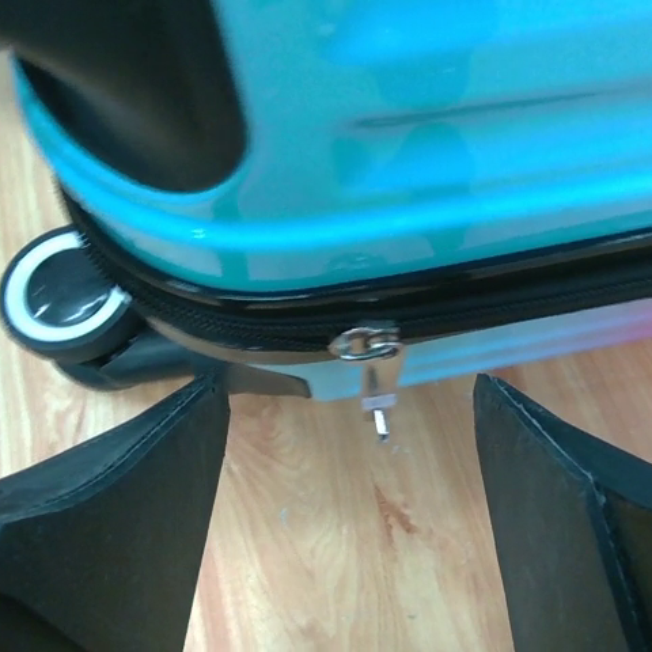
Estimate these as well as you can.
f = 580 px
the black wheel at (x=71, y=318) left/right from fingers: left 0.095 m
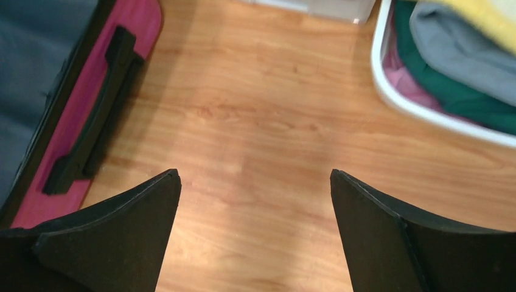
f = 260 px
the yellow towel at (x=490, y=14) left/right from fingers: right 0.217 m
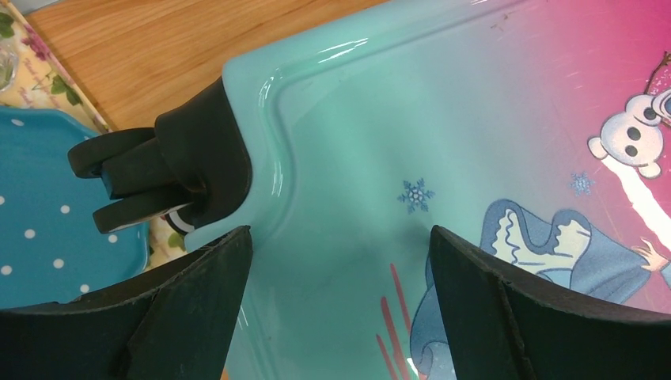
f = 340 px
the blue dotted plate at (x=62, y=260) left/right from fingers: left 0.236 m
